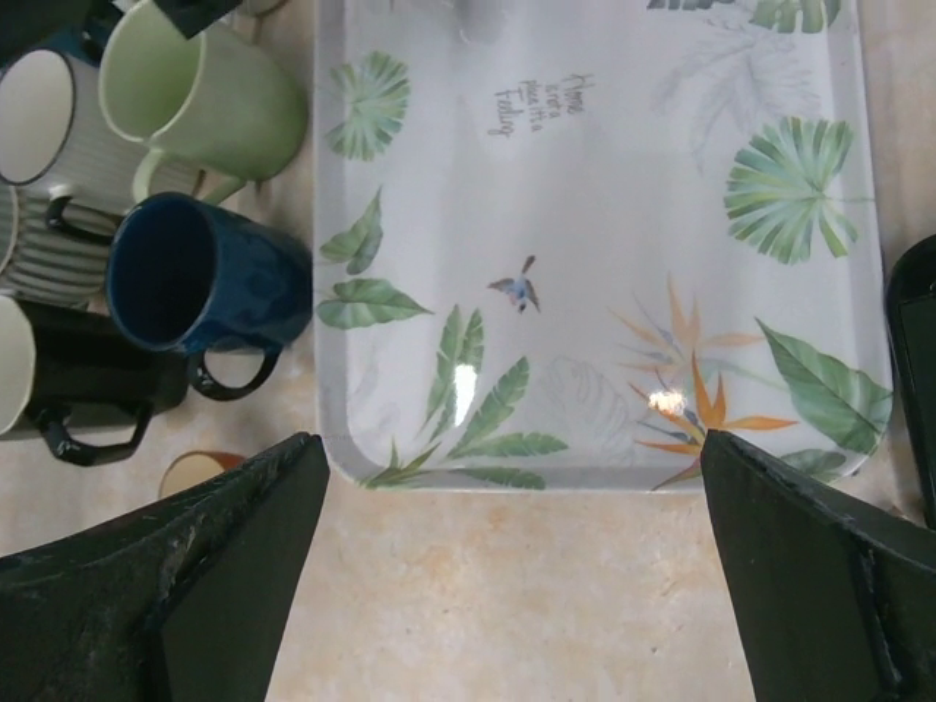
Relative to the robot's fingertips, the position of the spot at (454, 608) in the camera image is lower.
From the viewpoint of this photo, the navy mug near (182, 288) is 39.0 cm away.
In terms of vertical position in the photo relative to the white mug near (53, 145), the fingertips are further down.
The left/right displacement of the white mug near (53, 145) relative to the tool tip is 29.5 cm left.
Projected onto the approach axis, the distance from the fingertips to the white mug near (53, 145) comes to 27.5 cm.
